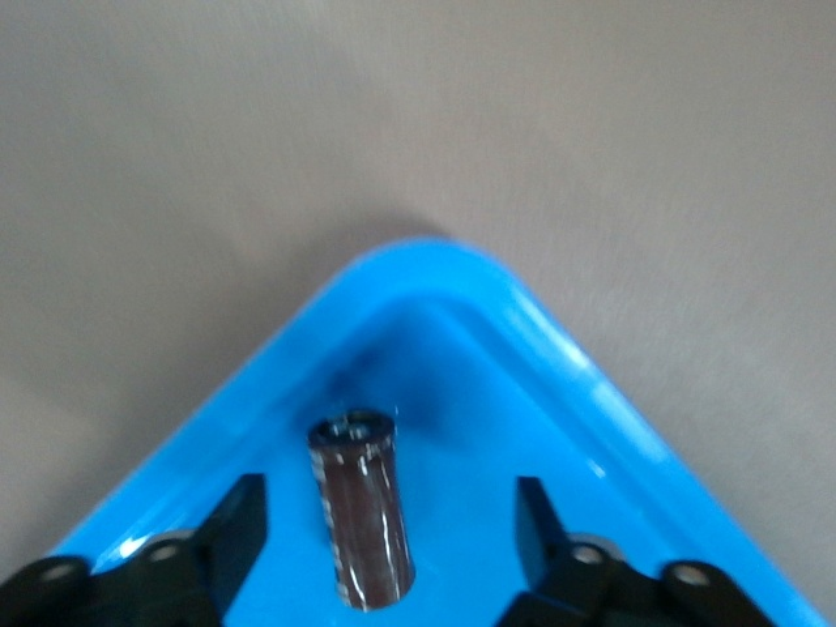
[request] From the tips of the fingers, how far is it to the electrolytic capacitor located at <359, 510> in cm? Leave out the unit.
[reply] 1.1
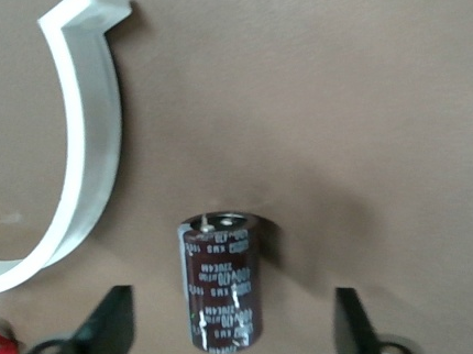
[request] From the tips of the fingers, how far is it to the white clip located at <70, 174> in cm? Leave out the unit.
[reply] 8.3
